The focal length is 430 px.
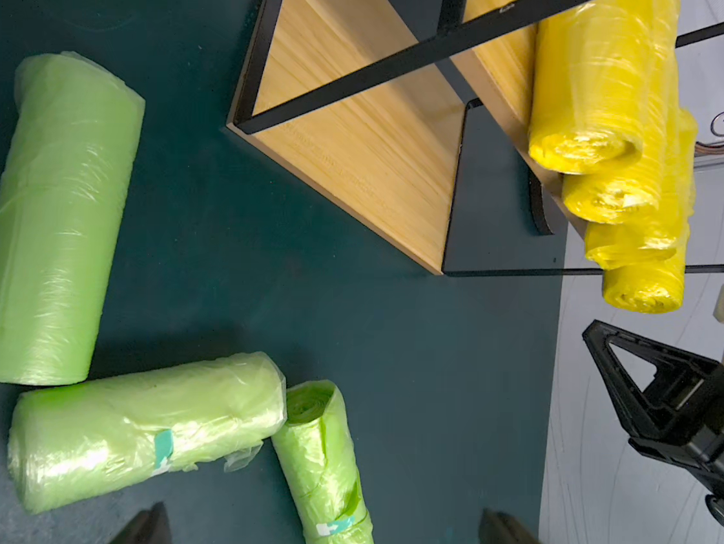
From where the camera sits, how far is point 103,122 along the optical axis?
0.646 feet

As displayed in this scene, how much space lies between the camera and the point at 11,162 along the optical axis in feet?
0.60

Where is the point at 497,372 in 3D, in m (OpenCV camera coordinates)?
(0.183, 0.130, 0.608)

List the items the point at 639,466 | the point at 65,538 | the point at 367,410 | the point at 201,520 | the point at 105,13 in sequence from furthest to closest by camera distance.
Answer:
the point at 639,466
the point at 367,410
the point at 201,520
the point at 105,13
the point at 65,538

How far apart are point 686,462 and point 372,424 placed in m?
0.23

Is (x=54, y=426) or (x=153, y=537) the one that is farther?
(x=54, y=426)

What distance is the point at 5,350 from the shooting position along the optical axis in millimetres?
169

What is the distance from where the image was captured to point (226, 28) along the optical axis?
0.30m

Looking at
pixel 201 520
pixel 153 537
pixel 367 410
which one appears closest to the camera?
pixel 153 537

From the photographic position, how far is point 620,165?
22.8cm

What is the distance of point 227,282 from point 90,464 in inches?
5.28

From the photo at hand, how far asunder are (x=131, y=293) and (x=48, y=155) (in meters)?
0.08

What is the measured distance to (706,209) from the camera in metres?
0.77

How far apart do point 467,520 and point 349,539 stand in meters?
0.29

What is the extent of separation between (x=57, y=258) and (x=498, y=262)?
1.772 feet

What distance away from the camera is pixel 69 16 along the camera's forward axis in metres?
0.23

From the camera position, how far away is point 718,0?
1.937 ft

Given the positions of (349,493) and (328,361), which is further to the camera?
(328,361)

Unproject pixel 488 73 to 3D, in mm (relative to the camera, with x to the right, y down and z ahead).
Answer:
(54, -81, 199)

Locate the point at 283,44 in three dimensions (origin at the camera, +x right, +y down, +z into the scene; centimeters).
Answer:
(-5.8, -15.3, 31.8)

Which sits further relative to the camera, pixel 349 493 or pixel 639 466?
pixel 639 466

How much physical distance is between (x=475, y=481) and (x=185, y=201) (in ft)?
1.57

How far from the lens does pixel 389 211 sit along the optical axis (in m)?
0.42
